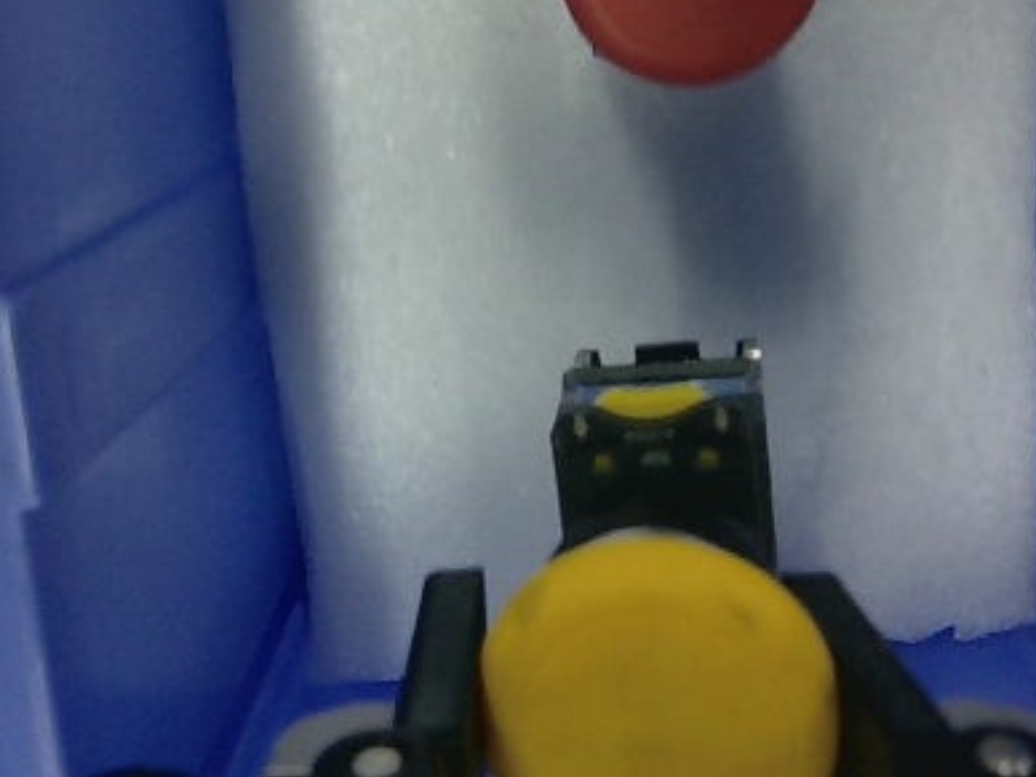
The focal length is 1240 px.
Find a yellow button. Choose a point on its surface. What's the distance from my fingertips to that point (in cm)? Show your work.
Where the fingertips would meet: at (634, 652), depth ~ 16.0 cm
Yellow button: at (658, 676), depth ~ 12.8 cm
Ahead = object depth - fingertip depth = 12.8 - 16.0 = -3.2 cm
Right of the fingertips ~ 0.0 cm
Down from the fingertips ~ -0.9 cm
Straight-line distance = sqrt(ahead**2 + right**2 + down**2) = sqrt((-3.2)**2 + 0.0**2 + (-0.9)**2) = 3.3 cm
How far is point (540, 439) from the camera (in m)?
0.27
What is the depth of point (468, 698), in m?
0.13
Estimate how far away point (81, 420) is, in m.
0.18
